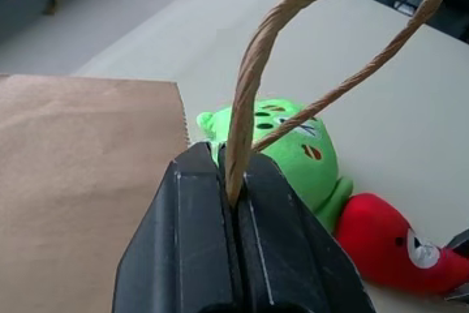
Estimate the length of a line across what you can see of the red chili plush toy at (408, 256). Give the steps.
Real size ~ 8.0 cm
Edge pixels: (339, 220), (460, 284)
Size in pixels = sqrt((460 - 339)**2 + (284 - 220)**2) = 137 px
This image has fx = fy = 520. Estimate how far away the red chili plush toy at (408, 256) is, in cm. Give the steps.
Depth = focal length * real size / size in pixels = 520 * 8.0 / 137 = 30.4 cm
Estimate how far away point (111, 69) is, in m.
0.412
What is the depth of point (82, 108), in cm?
16.5
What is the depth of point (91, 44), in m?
0.428
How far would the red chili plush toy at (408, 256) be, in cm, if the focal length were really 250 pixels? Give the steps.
Depth = focal length * real size / size in pixels = 250 * 8.0 / 137 = 14.6 cm
